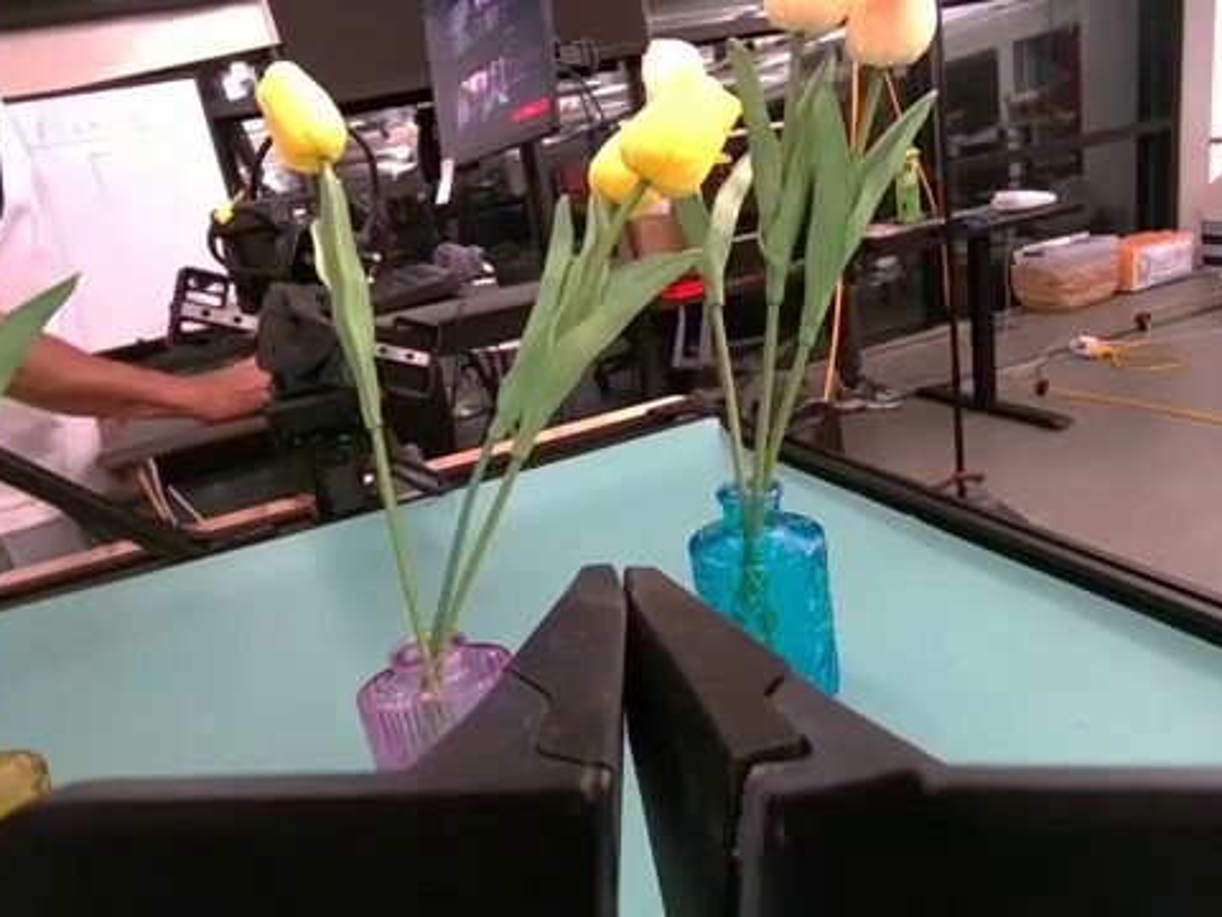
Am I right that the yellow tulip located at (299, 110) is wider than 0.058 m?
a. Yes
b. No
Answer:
b
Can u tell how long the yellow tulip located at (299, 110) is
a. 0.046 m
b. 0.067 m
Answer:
a
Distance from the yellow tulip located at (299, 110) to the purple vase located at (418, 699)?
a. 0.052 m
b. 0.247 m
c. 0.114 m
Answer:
b
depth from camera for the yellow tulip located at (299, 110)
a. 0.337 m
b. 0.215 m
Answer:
a
